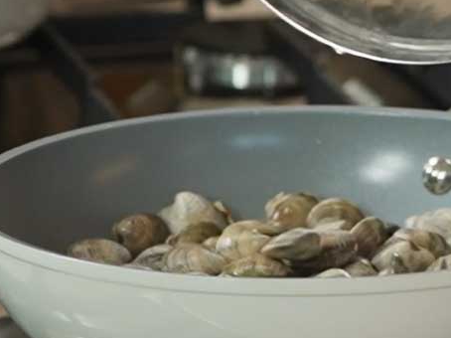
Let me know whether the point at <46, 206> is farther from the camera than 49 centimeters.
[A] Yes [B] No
[A] Yes
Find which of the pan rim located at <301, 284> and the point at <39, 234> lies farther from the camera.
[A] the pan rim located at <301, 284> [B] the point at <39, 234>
[B] the point at <39, 234>
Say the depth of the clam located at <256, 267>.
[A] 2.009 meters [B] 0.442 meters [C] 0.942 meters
[C] 0.942 meters
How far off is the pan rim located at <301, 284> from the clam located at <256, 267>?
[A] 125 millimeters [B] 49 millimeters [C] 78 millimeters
[C] 78 millimeters
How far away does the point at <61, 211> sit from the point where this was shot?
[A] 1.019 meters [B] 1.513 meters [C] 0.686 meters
[A] 1.019 meters
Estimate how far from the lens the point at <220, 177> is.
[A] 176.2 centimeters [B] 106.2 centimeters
[B] 106.2 centimeters
